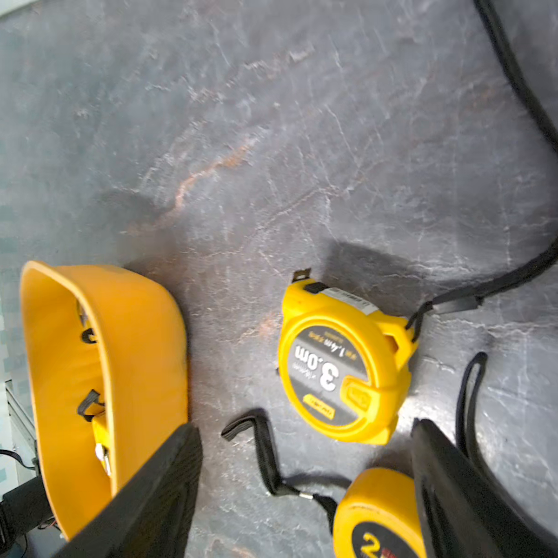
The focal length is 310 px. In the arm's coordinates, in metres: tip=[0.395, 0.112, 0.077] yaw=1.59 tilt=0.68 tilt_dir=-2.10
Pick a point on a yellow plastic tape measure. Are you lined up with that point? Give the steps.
Yellow plastic tape measure: pixel (348, 347)
Where the gripper would land, going straight down: (358, 393)
Offset right in the picture ≈ -0.006 m
Offset up in the picture ≈ 0.016 m
Picture right, in the arm's axes = (cos(yaw), sin(yaw)) = (cos(1.59), sin(1.59)) = (-0.019, 1.000)
Picture up, in the arm's axes = (-sin(yaw), cos(yaw)) = (-1.000, -0.019)
Move = offset right × picture right + offset up × picture up = -0.006 × (-0.019, 1.000) + 0.016 × (-1.000, -0.019) = (-0.016, -0.006) m
Target = tip + move = (0.395, 0.112) + (-0.016, -0.006) = (0.379, 0.106) m
Length of the move = √((-0.016)² + (-0.006)²) = 0.017 m
Lined up (within 0.02 m)? 0.017 < 0.02, so yes
